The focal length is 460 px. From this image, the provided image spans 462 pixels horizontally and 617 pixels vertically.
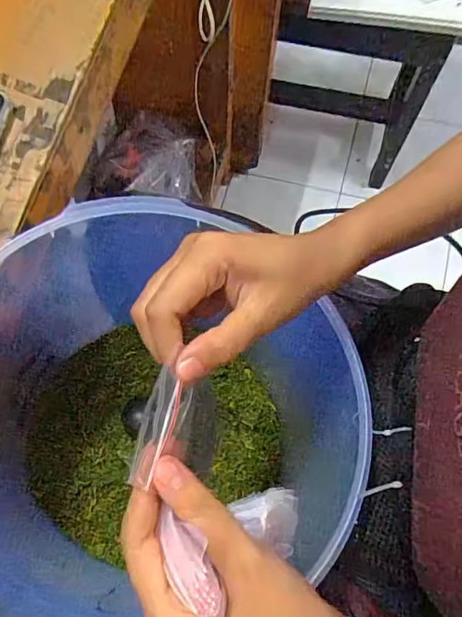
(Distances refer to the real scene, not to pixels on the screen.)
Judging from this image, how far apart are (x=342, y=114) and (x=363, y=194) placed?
0.213 metres

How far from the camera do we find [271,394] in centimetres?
45.4

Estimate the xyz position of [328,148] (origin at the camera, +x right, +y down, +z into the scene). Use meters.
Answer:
(0.266, -0.437, 1.405)

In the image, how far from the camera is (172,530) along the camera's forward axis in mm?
188

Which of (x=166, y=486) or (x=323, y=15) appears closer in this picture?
(x=166, y=486)

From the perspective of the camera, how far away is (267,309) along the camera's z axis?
9.03 inches

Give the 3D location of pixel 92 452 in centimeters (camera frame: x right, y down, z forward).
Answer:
(-14.3, 14.9, 44.9)

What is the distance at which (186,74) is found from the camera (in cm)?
104.7

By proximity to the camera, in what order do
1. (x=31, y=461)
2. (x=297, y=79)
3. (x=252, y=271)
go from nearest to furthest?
1. (x=252, y=271)
2. (x=31, y=461)
3. (x=297, y=79)

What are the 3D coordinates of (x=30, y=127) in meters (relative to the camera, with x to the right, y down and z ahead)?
(-0.166, -0.144, 0.386)

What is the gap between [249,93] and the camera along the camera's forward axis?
1.145 m

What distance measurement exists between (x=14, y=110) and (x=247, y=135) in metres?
0.939

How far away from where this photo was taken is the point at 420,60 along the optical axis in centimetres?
101.7

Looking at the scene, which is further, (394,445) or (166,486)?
(394,445)

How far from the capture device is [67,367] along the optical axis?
0.459 meters

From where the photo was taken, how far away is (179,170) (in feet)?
3.512

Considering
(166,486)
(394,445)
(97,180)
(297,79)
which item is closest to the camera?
(166,486)

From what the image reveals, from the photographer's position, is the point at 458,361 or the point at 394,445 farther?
the point at 394,445

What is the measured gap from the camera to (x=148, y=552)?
188 millimetres

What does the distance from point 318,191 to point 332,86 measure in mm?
257

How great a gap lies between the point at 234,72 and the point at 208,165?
7.70 inches

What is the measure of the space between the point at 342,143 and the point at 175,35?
1.938 feet

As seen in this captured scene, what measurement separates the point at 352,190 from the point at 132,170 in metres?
0.604
